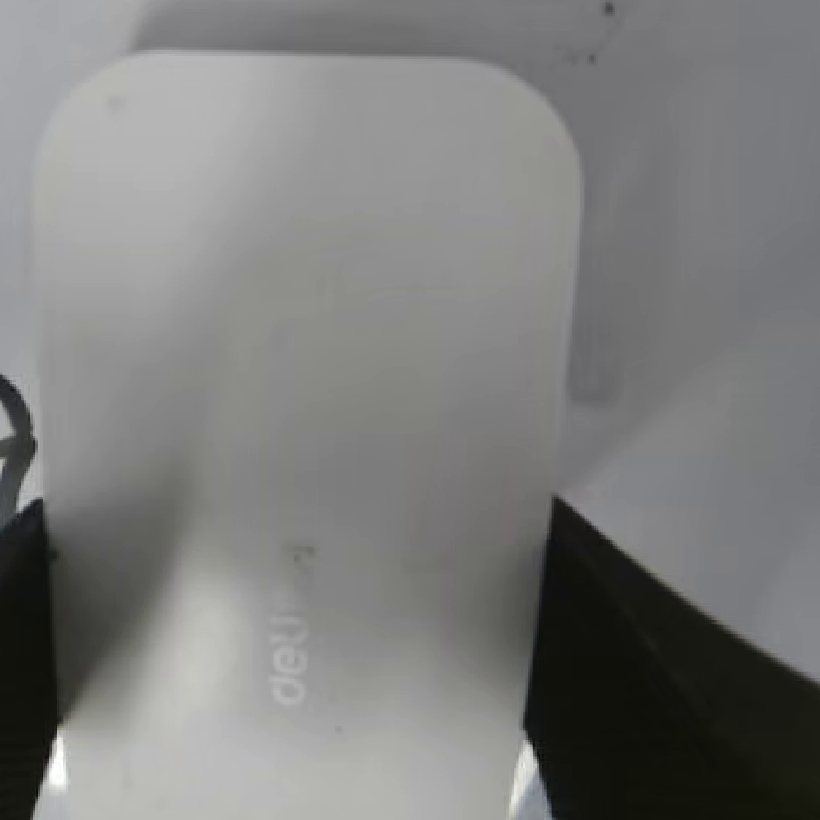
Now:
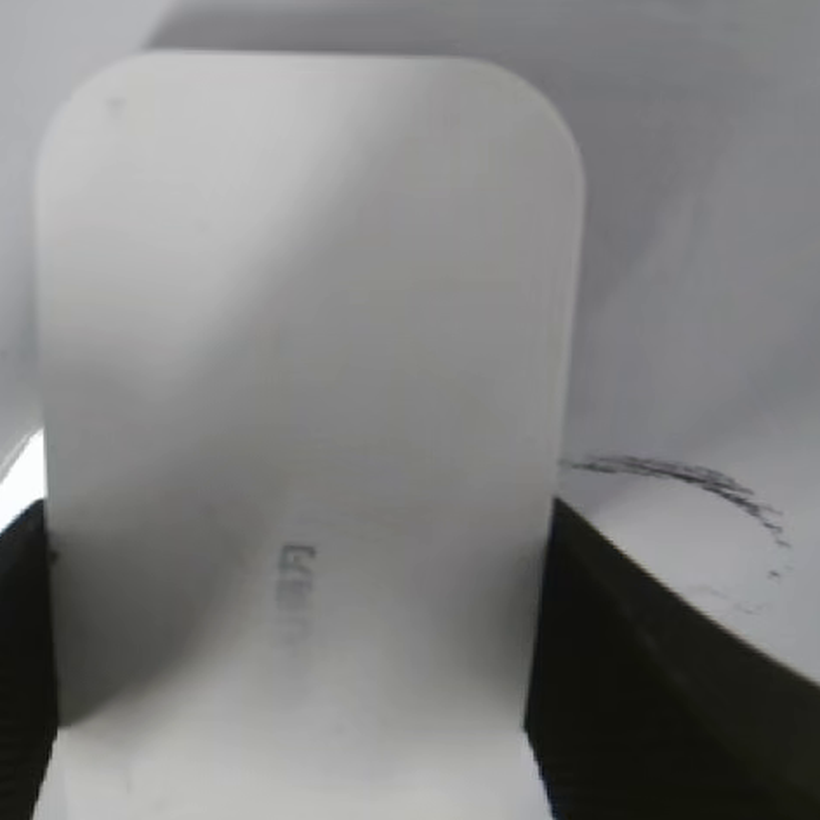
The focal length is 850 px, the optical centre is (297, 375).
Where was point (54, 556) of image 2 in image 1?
on the gripper
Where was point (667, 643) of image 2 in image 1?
on the gripper
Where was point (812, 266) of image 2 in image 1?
[4, 128]
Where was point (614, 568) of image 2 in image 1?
on the gripper
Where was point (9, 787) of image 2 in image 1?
on the gripper
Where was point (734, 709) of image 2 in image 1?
on the gripper
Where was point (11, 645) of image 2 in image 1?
on the gripper
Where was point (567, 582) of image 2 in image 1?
on the gripper
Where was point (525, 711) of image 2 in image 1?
on the gripper
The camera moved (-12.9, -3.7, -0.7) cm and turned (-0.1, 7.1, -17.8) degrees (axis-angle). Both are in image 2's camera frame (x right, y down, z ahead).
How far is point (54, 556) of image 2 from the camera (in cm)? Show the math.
In image 1: it moves with the camera, so can't triangulate
Estimated depth ≈ 10.4 cm
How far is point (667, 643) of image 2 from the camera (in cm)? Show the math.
In image 1: it moves with the camera, so can't triangulate
Estimated depth ≈ 8.0 cm
